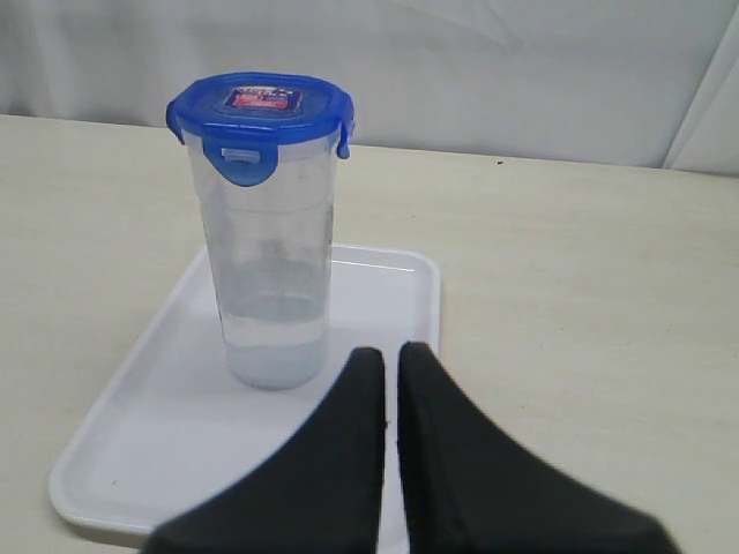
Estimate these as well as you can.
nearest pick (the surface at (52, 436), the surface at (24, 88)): The surface at (52, 436)
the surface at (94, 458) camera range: 324 millimeters
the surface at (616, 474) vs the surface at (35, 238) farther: The surface at (35, 238)
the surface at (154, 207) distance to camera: 564 millimeters
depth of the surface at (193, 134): 263 millimeters
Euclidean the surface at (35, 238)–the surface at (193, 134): 324 millimeters
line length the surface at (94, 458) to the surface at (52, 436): 34 millimeters
